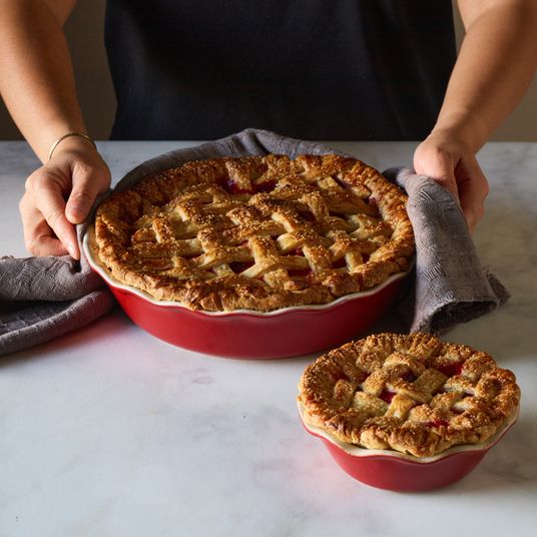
The image puts the gold bracelet at a depth of 1.82 m.
The Euclidean distance from the gold bracelet at [67, 136] to point [188, 164] measures 0.15 m.
Seen from the camera, point [188, 164] lies at a depth of 1.83 m.
